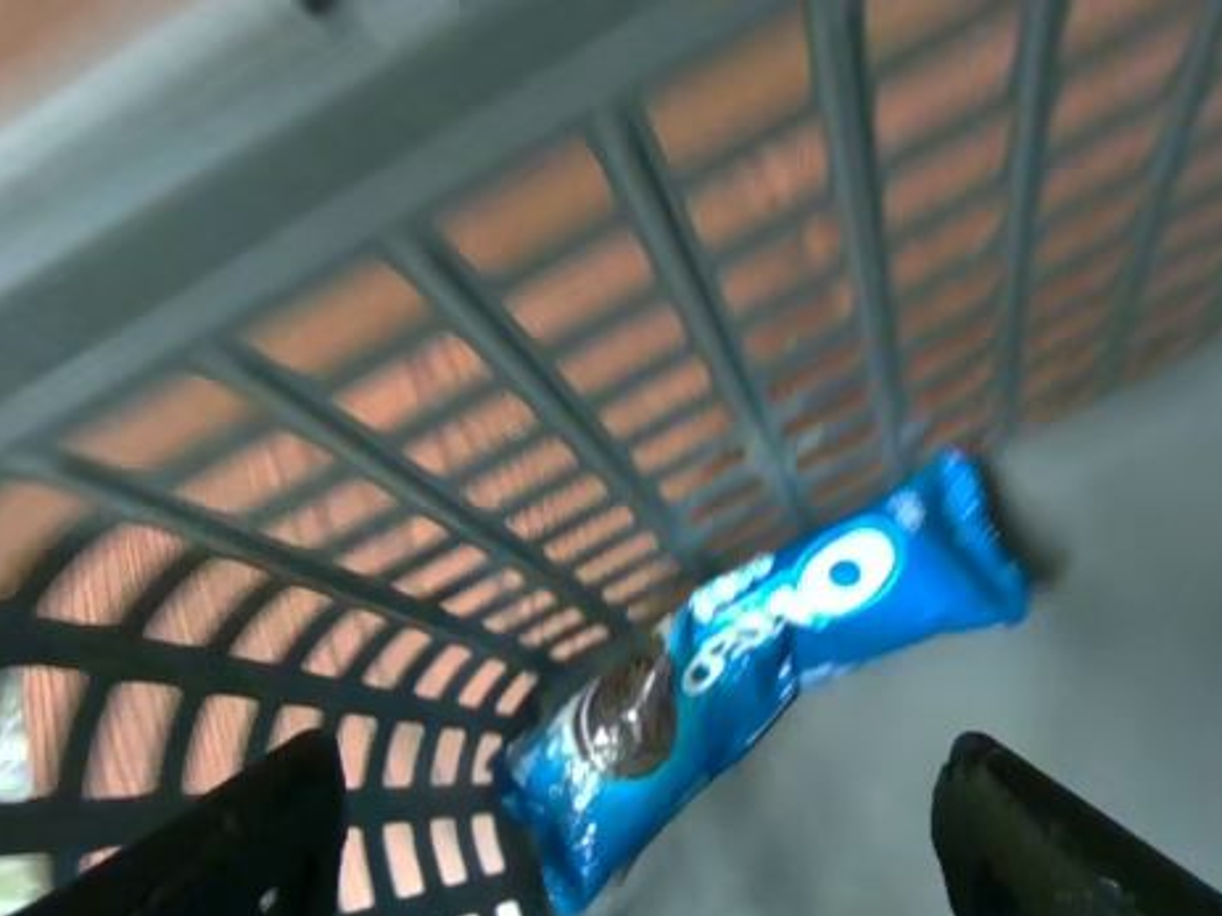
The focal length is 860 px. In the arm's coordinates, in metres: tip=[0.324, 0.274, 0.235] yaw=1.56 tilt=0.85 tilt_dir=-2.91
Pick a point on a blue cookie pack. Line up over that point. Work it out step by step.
Blue cookie pack: at (906, 576)
Spot straight below the gripper: (799, 792)
Error right in the image ≈ 0.039 m
Error up in the image ≈ 0.061 m
Image right, in the arm's axes = (cos(yaw), sin(yaw)) = (cos(1.56), sin(1.56)) = (0.011, 1.000)
Image up, in the arm's axes = (-sin(yaw), cos(yaw)) = (-1.000, 0.011)
Move = error right · image right + error up · image up = 0.039 · (0.011, 1.000) + 0.061 · (-1.000, 0.011) = (-0.061, 0.040) m
Goal = tip + move = (0.324, 0.274) + (-0.061, 0.040) = (0.263, 0.314) m
Length of the move = √((-0.061)² + 0.040²) = 0.073 m
Lined up before moving (within 0.02 m)? 0.073 ≥ 0.02, so no
